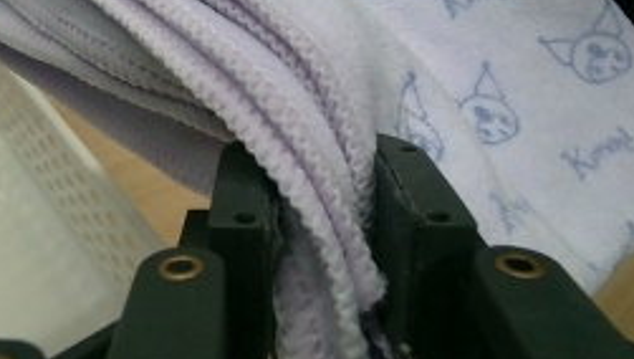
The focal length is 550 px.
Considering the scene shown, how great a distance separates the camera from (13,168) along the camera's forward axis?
0.326m

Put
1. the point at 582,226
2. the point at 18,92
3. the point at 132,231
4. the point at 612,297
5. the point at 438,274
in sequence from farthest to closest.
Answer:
the point at 612,297
the point at 18,92
the point at 132,231
the point at 582,226
the point at 438,274

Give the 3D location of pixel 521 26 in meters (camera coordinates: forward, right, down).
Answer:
(0.177, 0.064, -0.048)

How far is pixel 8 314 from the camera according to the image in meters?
0.265

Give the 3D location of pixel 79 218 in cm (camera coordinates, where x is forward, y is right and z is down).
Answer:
(27.7, -12.5, 2.1)

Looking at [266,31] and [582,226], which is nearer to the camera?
[266,31]

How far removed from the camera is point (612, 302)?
13.34 inches

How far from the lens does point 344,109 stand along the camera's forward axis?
0.306 feet

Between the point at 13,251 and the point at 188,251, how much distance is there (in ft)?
0.868

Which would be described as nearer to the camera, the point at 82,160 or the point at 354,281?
the point at 354,281

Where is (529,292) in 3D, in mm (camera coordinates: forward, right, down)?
(69, 25, 13)

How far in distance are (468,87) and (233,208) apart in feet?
0.345

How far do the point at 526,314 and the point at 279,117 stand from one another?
0.145 feet

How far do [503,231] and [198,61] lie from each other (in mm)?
83

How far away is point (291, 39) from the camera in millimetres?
89

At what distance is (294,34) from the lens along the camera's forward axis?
0.294 feet

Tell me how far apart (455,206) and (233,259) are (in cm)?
3.3

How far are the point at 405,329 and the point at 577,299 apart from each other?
0.025 m

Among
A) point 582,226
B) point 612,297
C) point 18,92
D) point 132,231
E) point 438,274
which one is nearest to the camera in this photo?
point 438,274

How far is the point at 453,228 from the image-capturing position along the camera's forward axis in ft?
0.258

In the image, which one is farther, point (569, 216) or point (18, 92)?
point (18, 92)

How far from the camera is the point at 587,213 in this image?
0.523ft

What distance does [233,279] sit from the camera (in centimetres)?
7.7
